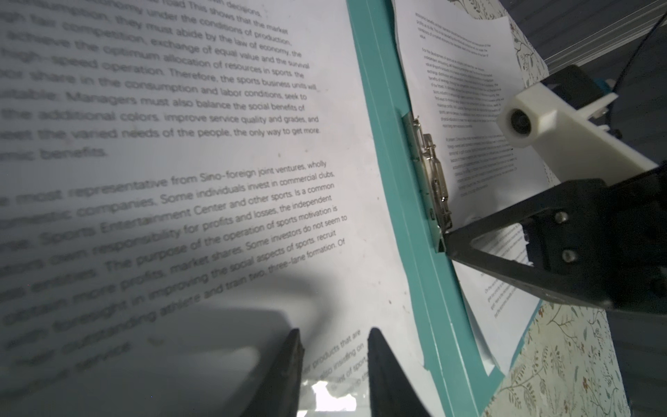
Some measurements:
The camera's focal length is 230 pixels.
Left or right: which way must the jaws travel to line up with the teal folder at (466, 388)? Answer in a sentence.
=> To bring the tool in line with the teal folder at (466, 388), nudge it right.
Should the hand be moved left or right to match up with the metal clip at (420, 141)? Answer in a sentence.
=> The side of the gripper that the metal clip at (420, 141) is on is the right.
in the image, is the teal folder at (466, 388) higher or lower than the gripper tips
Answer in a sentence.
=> In the image, the teal folder at (466, 388) appears lower than the gripper tips.
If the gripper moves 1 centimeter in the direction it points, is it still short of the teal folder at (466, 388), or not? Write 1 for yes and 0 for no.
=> 1
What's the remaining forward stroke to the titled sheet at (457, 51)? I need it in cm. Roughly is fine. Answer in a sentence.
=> For the fingertips to be even with the titled sheet at (457, 51), the arm must advance 21 centimeters.
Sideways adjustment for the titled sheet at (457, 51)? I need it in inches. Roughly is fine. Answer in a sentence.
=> The lateral move that lines the hand up with the titled sheet at (457, 51) is 5 inches right.
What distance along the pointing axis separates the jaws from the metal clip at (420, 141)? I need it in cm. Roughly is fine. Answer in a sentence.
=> The approach-axis offset between the TCP and the metal clip at (420, 141) is 11 centimeters.
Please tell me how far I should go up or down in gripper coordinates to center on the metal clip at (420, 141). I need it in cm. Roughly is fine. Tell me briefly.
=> It's 5 centimeters up.
